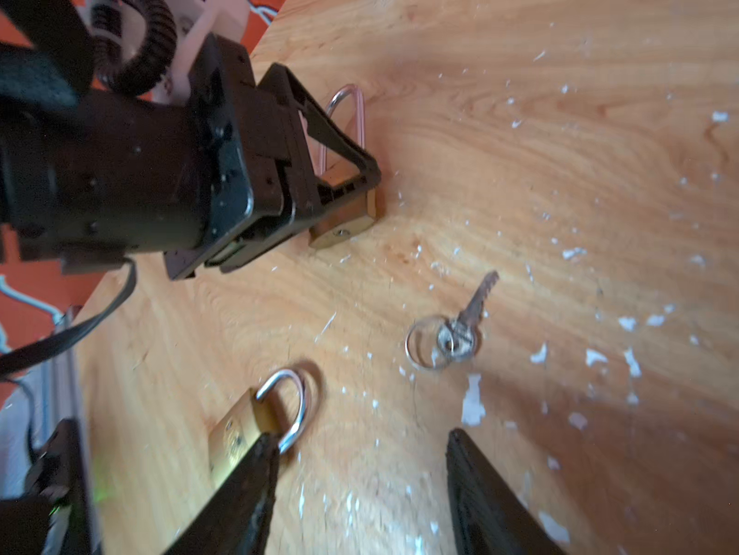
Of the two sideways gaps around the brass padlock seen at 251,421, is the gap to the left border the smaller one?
yes
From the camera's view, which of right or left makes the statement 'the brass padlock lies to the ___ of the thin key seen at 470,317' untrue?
right
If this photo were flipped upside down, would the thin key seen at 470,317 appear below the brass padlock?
yes
